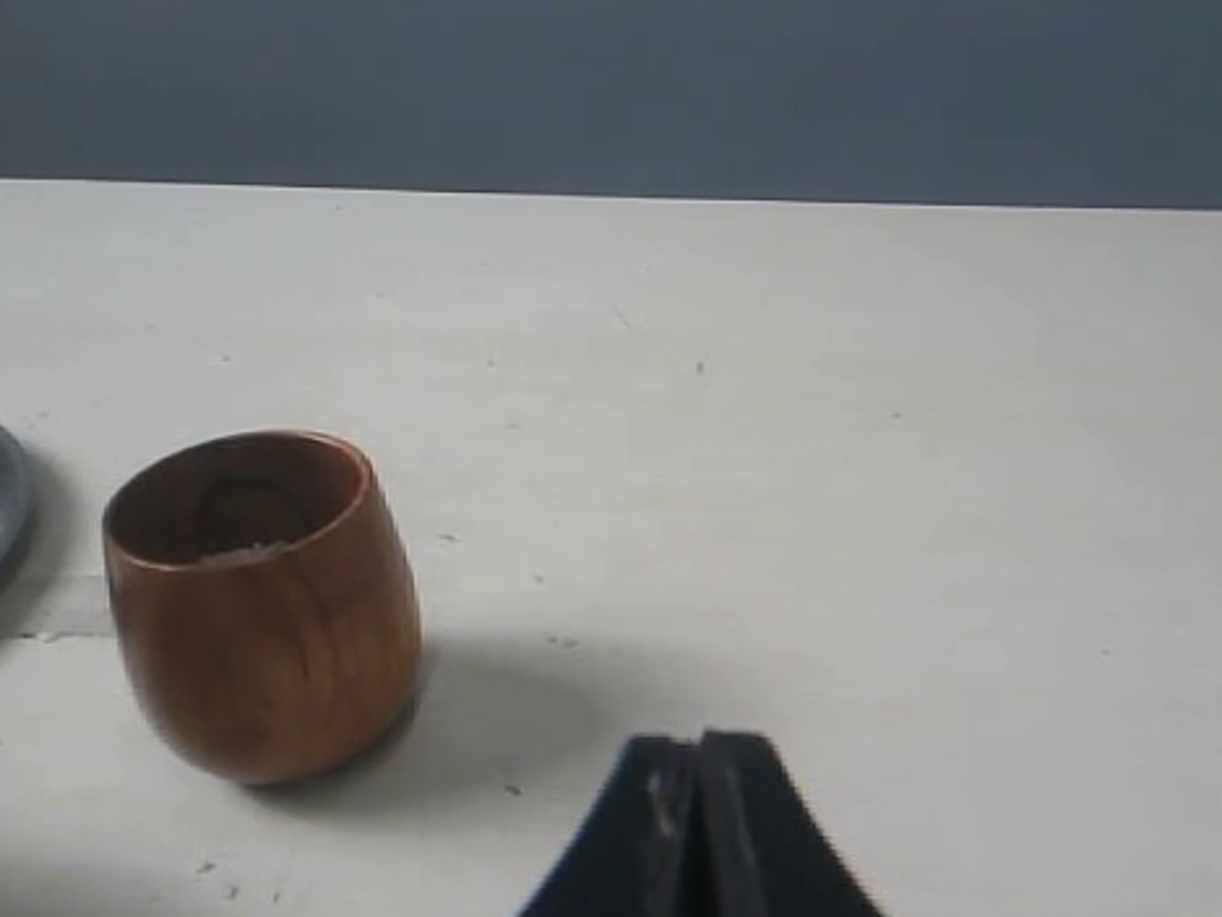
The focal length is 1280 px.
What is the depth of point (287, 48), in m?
0.877
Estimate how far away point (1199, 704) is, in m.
0.369
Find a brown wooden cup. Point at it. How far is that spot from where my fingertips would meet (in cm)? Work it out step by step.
Where the fingertips would meet: pixel (702, 825), depth ≈ 12.0 cm
Brown wooden cup: pixel (261, 590), depth ≈ 30.5 cm
Ahead = object depth - fingertip depth = 30.5 - 12.0 = 18.5 cm
Right of the fingertips ≈ -10.5 cm
Down from the fingertips ≈ -0.7 cm
Straight-line distance = √(ahead² + right² + down²) = √(18.5² + (-10.5)² + (-0.7)²) = 21.3 cm
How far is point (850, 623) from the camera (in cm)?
40.1
